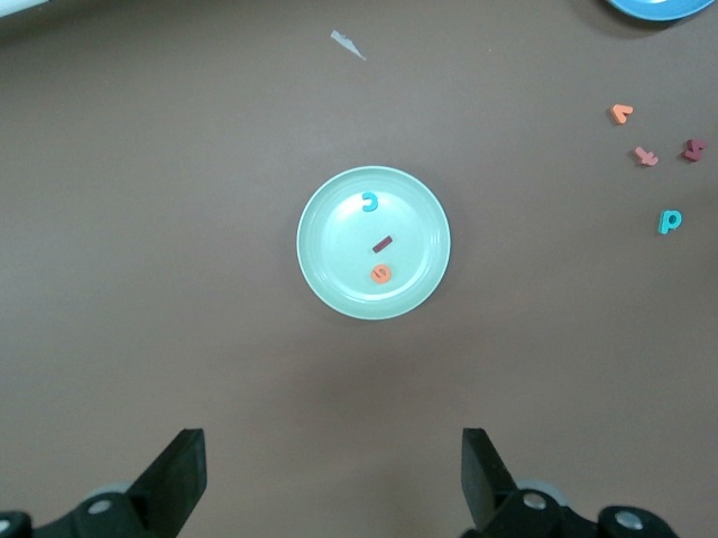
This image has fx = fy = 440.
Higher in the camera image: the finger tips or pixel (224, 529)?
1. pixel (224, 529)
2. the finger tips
2
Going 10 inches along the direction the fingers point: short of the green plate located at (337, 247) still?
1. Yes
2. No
1
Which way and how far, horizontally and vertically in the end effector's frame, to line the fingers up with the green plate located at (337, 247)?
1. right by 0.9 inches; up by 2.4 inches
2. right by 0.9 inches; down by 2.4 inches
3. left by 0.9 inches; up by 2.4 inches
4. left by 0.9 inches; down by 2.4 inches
3
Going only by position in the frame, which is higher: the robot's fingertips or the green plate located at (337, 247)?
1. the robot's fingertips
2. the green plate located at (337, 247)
2
